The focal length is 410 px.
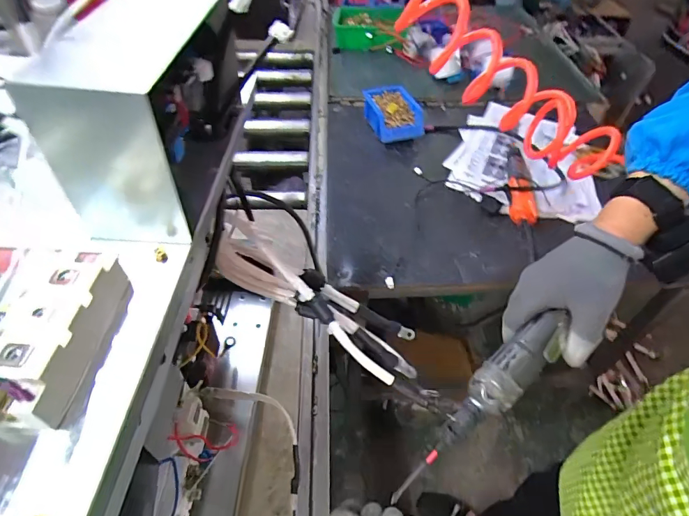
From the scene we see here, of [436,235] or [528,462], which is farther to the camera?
[528,462]

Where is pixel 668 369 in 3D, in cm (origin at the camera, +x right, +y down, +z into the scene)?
(112.4, 38.6, 141.3)

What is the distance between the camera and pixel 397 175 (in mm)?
898

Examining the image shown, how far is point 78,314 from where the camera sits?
208mm

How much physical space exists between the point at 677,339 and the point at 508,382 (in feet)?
4.708

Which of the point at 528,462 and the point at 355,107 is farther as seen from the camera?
the point at 528,462

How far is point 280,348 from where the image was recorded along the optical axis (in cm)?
61.5

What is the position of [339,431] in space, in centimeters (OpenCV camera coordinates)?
(-1.5, 50.9, 119.2)

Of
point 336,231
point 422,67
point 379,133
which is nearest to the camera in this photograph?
point 336,231

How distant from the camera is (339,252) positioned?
2.396ft

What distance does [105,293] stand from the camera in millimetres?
226

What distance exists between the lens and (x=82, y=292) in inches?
8.42

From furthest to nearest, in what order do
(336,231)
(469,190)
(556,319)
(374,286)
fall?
(469,190) > (336,231) > (374,286) > (556,319)

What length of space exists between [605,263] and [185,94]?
39.9 centimetres

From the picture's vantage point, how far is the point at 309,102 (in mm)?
1165

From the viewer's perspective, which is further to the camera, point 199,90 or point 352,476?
point 352,476

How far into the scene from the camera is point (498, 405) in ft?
1.245

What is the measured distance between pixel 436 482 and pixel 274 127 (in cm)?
109.0

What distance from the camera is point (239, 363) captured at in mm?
628

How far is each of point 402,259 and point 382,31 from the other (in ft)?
2.880

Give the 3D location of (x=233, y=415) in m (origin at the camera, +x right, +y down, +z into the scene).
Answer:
(-0.157, 0.222, 0.573)

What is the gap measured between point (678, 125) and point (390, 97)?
71.0 centimetres

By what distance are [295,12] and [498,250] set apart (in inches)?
49.36
